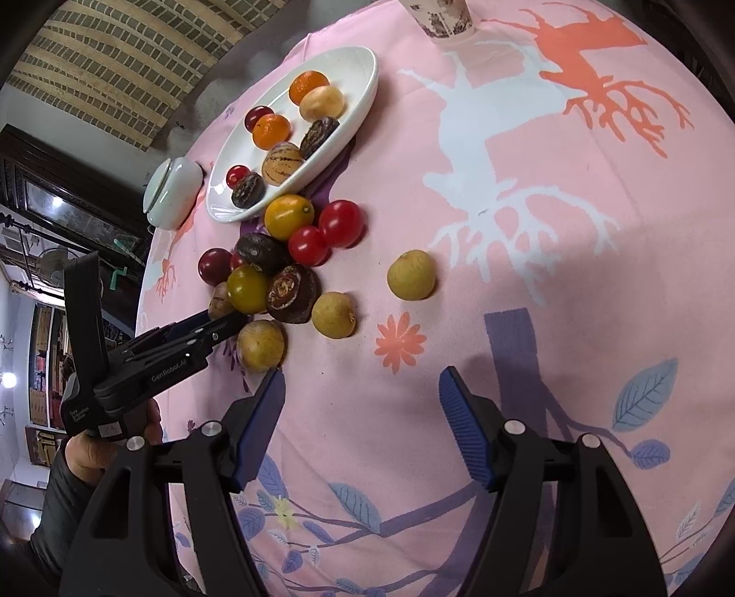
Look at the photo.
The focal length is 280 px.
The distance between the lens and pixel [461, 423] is 4 in.
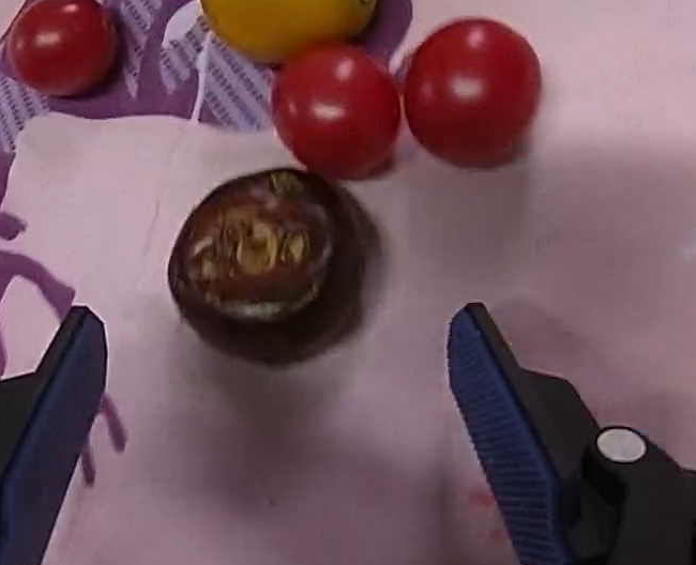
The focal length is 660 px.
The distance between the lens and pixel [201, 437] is 6 in.
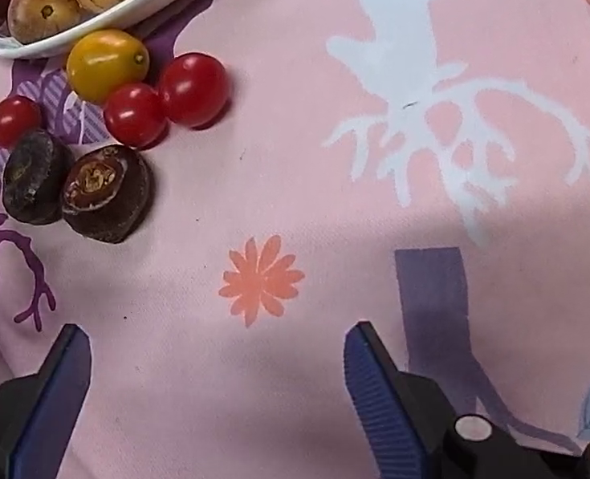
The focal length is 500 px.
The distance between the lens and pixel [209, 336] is 7 in.
